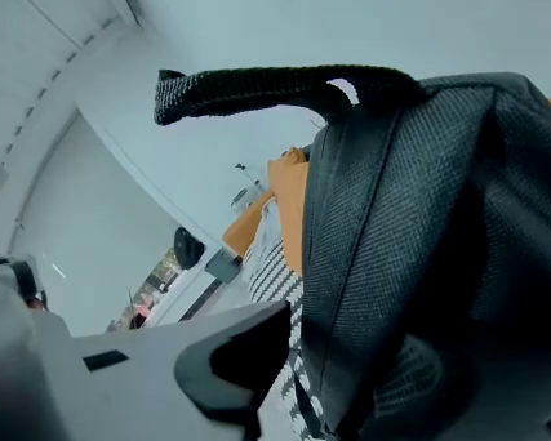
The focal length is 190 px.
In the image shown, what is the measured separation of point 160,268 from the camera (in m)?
2.64

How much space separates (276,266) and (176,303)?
7.252 ft

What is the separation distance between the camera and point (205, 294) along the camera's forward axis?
2.51 meters

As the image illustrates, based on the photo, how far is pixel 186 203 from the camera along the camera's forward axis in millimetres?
2230

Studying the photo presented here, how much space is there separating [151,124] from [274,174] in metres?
1.74

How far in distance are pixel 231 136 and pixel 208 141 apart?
10.31 inches

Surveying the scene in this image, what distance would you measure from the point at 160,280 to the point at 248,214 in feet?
6.86

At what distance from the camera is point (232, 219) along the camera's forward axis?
238.7cm

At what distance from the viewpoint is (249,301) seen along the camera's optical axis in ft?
6.09

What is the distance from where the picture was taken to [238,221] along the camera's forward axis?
1.45 metres

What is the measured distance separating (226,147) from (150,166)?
881mm

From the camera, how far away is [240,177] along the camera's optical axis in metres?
2.27

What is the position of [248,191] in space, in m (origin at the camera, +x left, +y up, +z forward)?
(0.294, 0.308, 2.120)

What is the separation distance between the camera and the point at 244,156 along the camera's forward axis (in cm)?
220.3

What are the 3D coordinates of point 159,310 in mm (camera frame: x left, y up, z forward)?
(1594, -1195, 2468)

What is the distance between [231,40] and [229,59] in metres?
0.15

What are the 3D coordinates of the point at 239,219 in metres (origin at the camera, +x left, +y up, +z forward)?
(0.262, 0.004, 1.446)

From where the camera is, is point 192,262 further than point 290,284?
Yes

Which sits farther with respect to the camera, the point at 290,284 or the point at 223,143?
the point at 223,143

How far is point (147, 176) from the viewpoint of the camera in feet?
6.79
